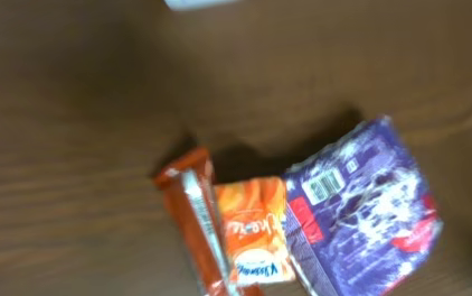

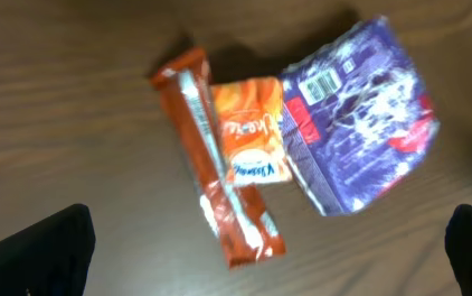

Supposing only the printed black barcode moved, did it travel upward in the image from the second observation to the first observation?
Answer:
no
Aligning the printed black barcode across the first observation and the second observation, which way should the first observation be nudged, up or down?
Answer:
up
